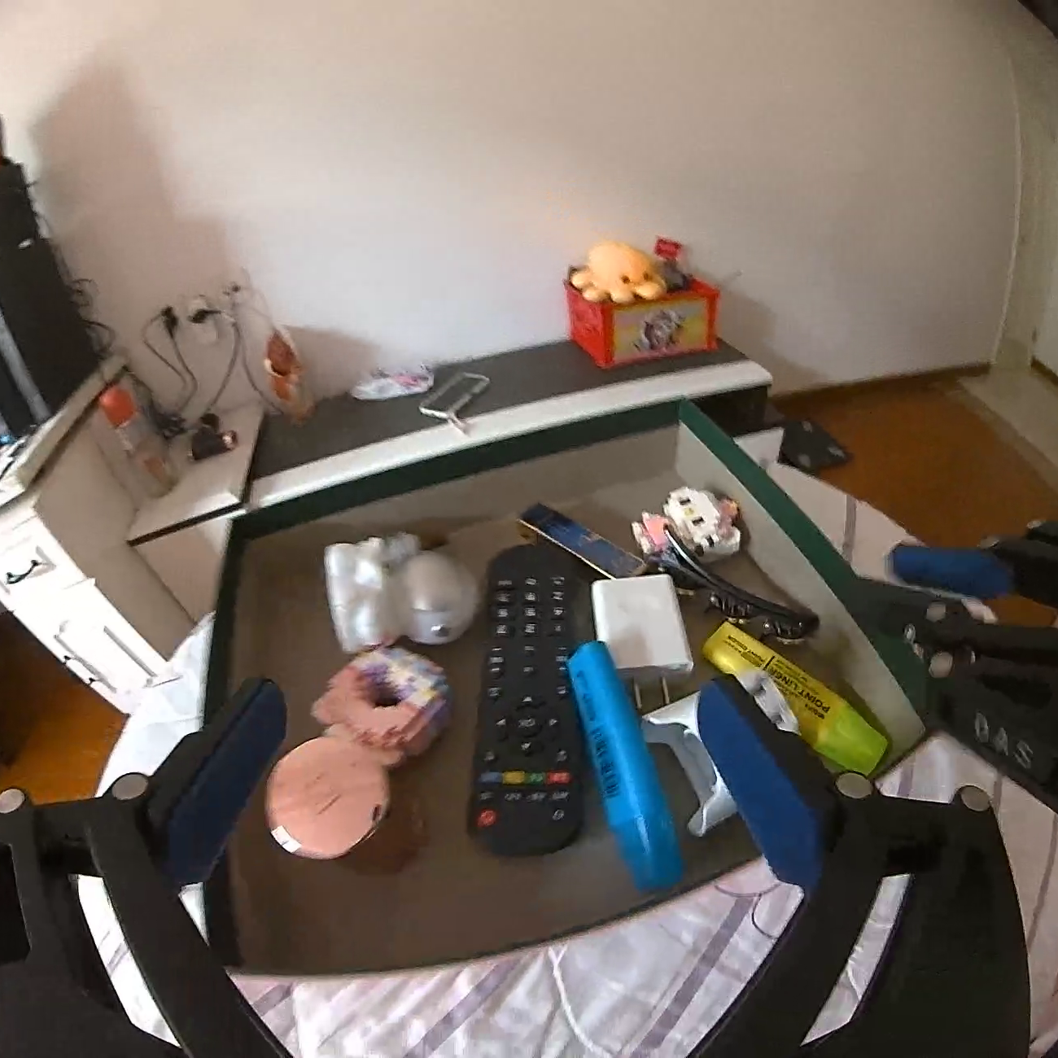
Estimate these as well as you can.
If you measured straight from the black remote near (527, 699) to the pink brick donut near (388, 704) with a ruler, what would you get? around 6.0 centimetres
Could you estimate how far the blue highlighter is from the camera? around 16.3 centimetres
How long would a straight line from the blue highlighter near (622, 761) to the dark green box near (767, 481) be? around 15.0 centimetres
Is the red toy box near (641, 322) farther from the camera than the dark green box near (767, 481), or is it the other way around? the red toy box
